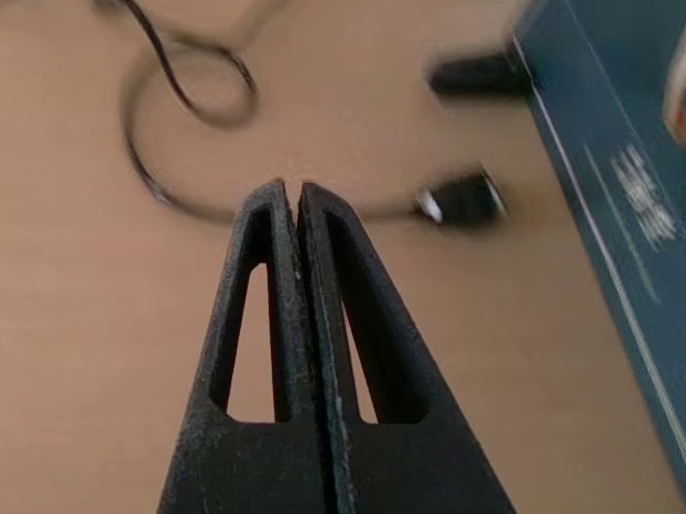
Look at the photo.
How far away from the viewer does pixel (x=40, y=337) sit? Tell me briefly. Depth: 29 cm.
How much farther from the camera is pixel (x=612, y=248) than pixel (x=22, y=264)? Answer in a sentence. Pixel (x=612, y=248) sits 8 cm further back.
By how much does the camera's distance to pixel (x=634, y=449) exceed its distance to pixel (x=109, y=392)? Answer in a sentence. That's about 6 cm.
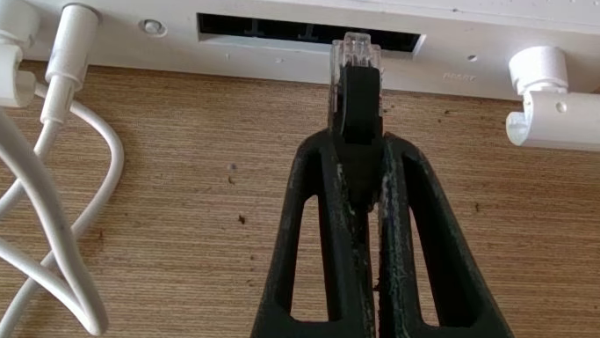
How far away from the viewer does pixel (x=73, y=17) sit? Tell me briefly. Depth: 13 cm.
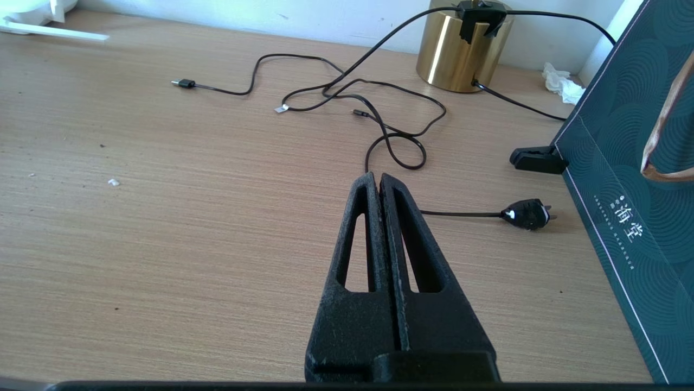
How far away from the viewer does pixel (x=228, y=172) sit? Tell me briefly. Depth: 38 cm.
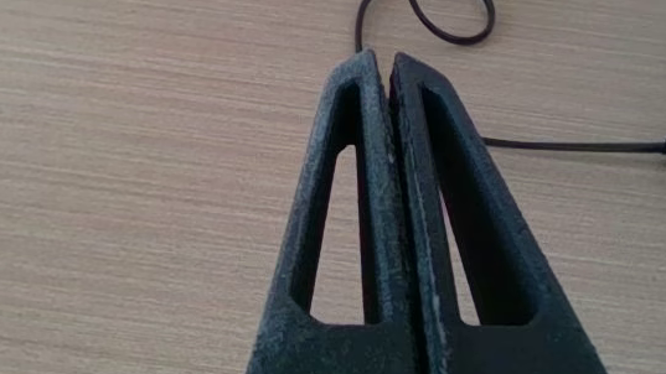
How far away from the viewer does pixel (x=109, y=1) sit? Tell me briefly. Depth: 39 cm.
